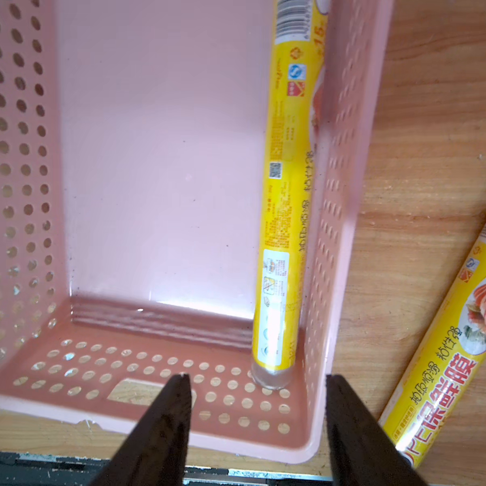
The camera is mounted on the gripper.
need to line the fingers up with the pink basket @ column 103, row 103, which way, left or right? left
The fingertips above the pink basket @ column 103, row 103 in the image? no
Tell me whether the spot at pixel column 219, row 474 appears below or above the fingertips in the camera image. below
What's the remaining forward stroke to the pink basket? approx. 19.5 cm
